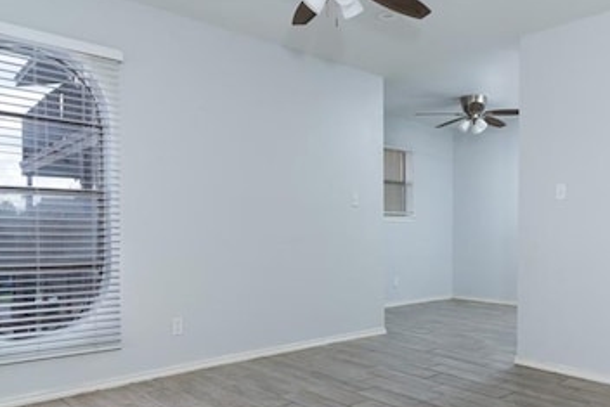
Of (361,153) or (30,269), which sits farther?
(361,153)

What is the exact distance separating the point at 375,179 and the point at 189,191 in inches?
77.4

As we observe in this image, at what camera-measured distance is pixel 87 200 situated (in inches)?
134

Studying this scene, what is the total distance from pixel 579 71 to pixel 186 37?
2869 millimetres

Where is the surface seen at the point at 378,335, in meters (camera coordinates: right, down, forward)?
(0.75, 1.33, 4.81)

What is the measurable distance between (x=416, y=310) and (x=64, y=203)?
444 centimetres

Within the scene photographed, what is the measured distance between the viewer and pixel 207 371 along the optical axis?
366cm

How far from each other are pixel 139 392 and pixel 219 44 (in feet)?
8.49

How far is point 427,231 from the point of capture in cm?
723

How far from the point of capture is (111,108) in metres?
3.53

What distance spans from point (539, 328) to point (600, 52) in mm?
2027

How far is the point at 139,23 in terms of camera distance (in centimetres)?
369

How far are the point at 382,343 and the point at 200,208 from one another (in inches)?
79.8

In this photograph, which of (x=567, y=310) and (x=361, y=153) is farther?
(x=361, y=153)

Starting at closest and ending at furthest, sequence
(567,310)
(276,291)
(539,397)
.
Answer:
(539,397)
(567,310)
(276,291)

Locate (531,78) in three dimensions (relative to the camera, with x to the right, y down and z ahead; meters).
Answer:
(1.76, -0.95, 3.76)

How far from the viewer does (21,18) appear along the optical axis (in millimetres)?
3251

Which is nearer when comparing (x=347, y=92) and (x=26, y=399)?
(x=26, y=399)

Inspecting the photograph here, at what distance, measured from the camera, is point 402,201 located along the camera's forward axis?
23.4 feet

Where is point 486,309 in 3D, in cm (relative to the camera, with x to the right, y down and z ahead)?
(244, 142, 632)

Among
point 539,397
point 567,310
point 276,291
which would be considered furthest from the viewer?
point 276,291

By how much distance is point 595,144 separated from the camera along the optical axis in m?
3.35

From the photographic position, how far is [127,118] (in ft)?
11.7
